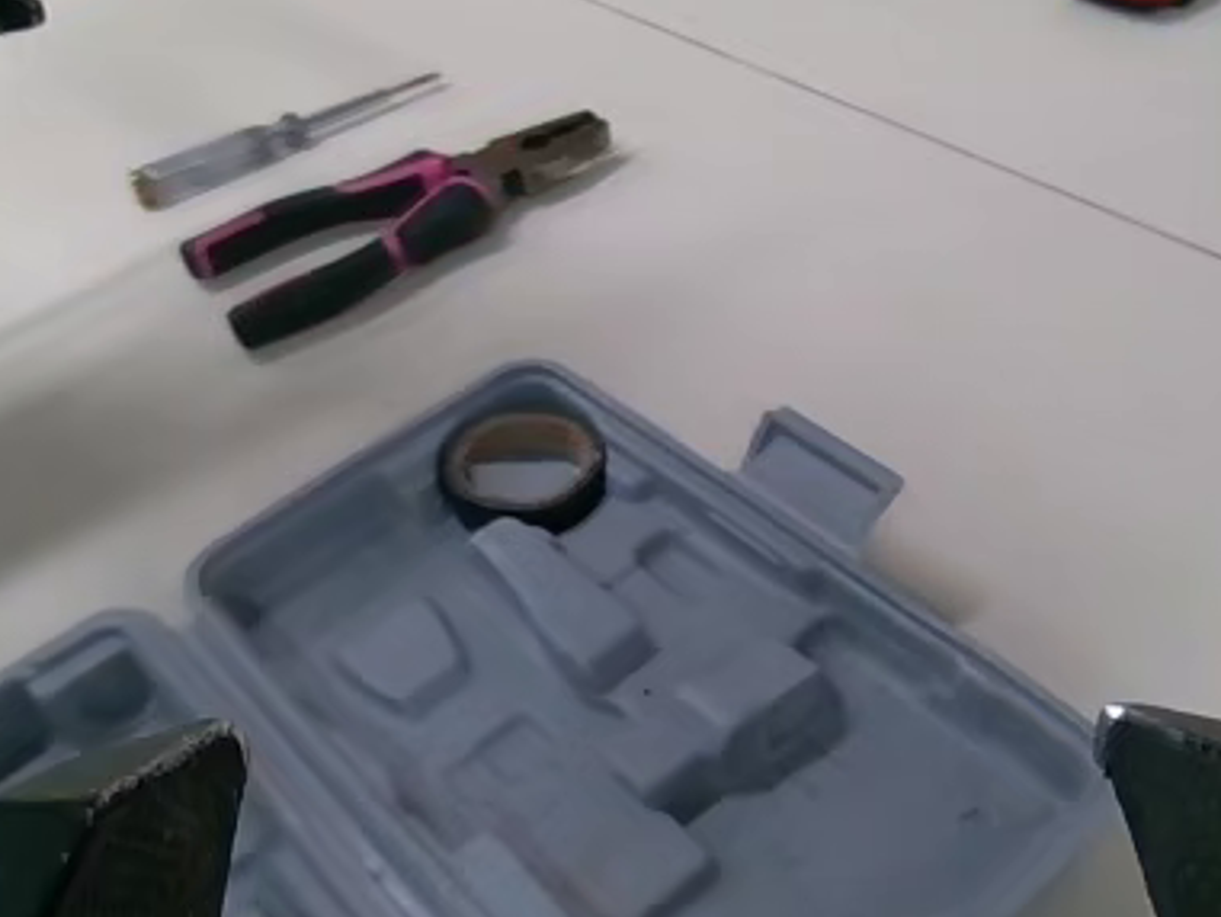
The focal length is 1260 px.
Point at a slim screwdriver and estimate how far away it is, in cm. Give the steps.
Location: (277, 145)
Edges: (135, 194), (440, 76)
Span in the image = √((440 − 135)² + (194 − 76)²) = 327 px
Physical span ≈ 13.2 cm
Distance = focal length × physical span ÷ span in the image = 1260 × 13.2 ÷ 327 = 50.9 cm
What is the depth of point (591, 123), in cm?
45.0
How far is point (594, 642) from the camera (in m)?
0.295
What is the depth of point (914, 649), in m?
0.274
